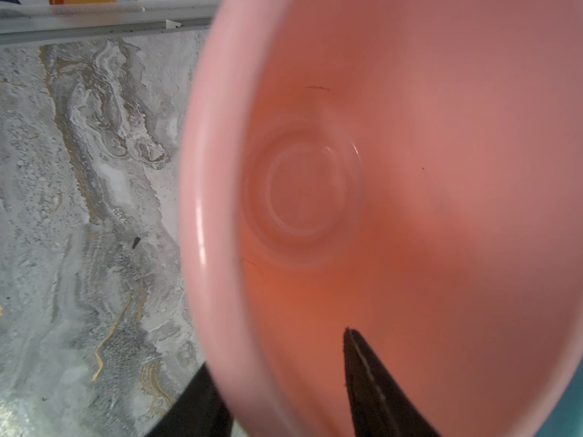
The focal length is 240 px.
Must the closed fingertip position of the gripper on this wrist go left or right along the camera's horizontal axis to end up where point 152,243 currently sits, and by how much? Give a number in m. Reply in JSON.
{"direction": "left", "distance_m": 0.106}

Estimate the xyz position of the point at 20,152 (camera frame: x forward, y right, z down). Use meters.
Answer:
(0.157, -0.174, -0.040)

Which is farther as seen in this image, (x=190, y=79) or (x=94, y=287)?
(x=190, y=79)

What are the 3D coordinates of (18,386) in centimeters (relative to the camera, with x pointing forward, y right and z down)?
(15.6, -16.7, 9.7)

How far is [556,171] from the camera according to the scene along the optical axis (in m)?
0.094

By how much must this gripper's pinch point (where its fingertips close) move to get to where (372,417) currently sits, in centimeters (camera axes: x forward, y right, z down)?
(-3.6, 1.9, -0.1)

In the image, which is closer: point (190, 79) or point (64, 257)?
point (64, 257)

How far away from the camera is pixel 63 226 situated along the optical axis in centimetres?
16.7

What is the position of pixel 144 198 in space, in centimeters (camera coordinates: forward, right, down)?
(18.6, -11.1, -1.5)

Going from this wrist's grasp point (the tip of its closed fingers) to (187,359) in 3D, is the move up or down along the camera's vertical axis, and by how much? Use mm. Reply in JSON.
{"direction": "down", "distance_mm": 55}

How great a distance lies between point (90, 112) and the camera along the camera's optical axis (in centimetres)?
17.3

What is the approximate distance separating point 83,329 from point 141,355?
0.133ft

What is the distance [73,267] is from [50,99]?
107 millimetres

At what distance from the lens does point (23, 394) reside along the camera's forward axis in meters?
0.157

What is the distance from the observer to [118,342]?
0.579ft

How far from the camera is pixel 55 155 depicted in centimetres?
16.5

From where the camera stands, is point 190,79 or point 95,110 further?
point 190,79

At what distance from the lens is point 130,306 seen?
0.180 meters

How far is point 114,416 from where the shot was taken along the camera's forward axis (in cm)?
17.6

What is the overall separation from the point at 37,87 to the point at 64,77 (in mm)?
17

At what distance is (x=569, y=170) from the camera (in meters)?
0.091

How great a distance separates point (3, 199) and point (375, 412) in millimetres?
225

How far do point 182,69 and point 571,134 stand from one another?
242 millimetres

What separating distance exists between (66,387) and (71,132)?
0.521 feet

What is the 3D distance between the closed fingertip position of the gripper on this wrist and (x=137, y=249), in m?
0.146
